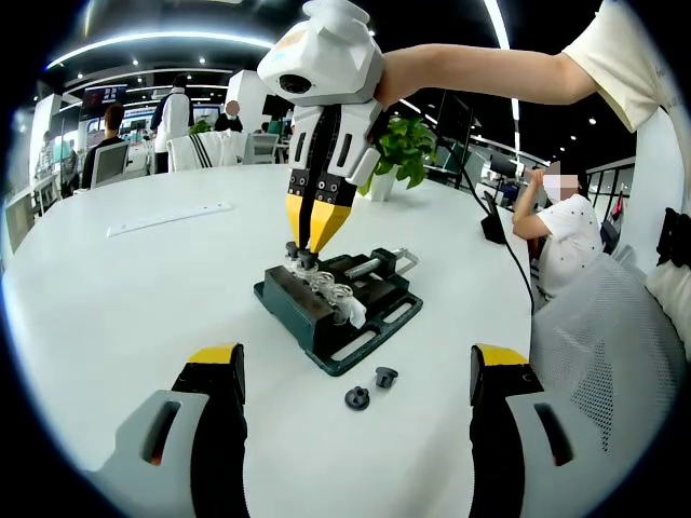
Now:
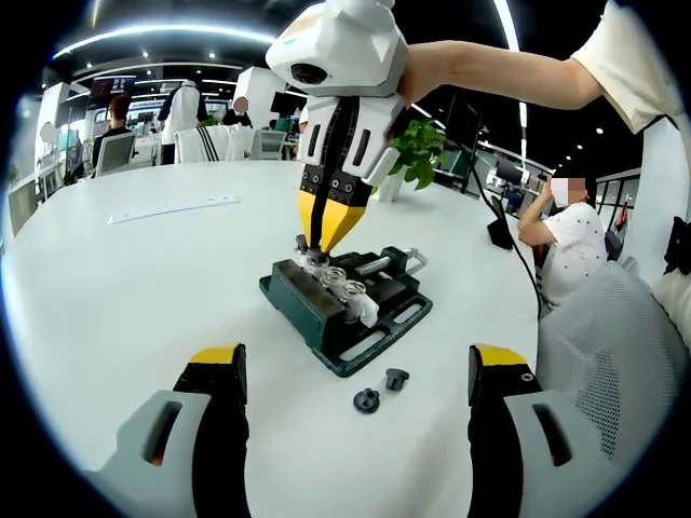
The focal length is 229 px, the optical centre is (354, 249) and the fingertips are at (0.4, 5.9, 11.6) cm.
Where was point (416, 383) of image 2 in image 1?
[407, 381]
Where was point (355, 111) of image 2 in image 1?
[338, 118]
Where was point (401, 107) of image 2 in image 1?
[378, 111]
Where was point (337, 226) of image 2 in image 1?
[324, 225]
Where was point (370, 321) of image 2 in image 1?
[359, 322]
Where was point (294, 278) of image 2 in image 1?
[285, 284]
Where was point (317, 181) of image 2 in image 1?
[304, 184]
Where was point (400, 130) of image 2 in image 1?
[378, 132]
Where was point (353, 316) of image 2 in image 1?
[342, 318]
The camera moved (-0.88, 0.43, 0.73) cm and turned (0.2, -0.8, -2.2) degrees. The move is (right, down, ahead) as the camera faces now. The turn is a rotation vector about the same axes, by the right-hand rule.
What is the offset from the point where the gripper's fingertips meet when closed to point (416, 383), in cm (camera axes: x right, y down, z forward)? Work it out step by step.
Same point in image 1: (407, 381)
Lens distortion: too large to triangulate
Estimated depth ≈ 15.9 cm
Right of the camera ≈ 5.1 cm
Down from the camera ≈ 11.0 cm
Offset = (right, down, depth) − fingertips = (5.1, 11.0, 15.9) − (0.4, 5.9, 11.6) = (4.7, 5.1, 4.3) cm
Between the fingers? no
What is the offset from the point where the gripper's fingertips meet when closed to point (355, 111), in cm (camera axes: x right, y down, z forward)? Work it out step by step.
Same point in image 1: (338, 118)
Lens distortion: too large to triangulate
Estimated depth ≈ 14.8 cm
Right of the camera ≈ 0.1 cm
Down from the camera ≈ -10.2 cm
Offset = (right, down, depth) − fingertips = (0.1, -10.2, 14.8) − (0.4, 5.9, 11.6) = (-0.3, -16.1, 3.2) cm
Between the fingers? no
